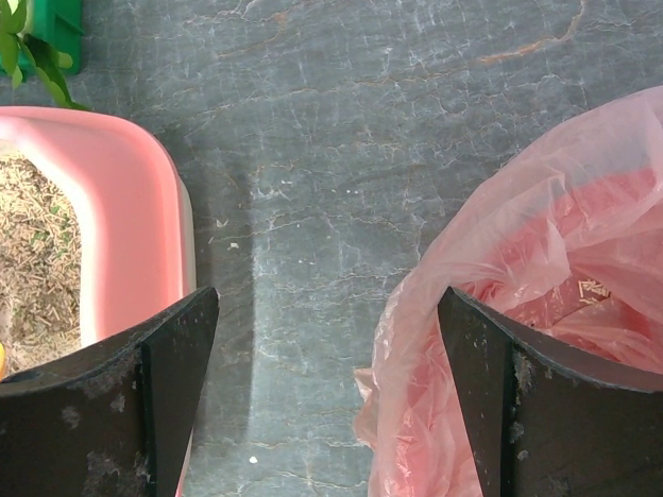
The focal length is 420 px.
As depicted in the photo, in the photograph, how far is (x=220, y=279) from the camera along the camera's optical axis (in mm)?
392

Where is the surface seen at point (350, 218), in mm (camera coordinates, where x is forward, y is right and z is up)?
(379, 17, 28)

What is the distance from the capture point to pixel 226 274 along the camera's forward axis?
0.391 metres

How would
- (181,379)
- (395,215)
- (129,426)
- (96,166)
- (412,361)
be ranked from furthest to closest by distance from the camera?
(395,215)
(96,166)
(412,361)
(181,379)
(129,426)

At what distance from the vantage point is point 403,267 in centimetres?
37.5

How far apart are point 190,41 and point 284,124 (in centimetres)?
12.2

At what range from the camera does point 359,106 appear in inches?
14.81

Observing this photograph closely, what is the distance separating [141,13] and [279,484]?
1.540 feet

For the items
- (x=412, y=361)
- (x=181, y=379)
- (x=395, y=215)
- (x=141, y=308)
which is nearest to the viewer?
(x=181, y=379)

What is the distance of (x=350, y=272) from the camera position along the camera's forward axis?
380mm

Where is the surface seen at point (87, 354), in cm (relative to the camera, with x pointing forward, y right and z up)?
(9.0, -5.3, -2.3)

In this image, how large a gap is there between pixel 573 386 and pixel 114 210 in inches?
10.61

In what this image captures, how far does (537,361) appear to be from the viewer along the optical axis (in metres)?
0.082

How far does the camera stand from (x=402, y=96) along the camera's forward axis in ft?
1.221

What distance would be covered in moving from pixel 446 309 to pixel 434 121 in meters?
0.270

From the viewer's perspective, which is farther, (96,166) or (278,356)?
(278,356)

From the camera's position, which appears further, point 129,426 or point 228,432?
point 228,432

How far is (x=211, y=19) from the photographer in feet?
1.273

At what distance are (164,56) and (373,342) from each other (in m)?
0.334

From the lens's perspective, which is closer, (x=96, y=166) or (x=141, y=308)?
(x=96, y=166)

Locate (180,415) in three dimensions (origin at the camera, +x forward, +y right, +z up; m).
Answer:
(0.115, -0.042, -0.046)

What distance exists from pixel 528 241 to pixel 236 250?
28.4 centimetres

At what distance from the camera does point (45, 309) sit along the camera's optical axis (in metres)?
0.396
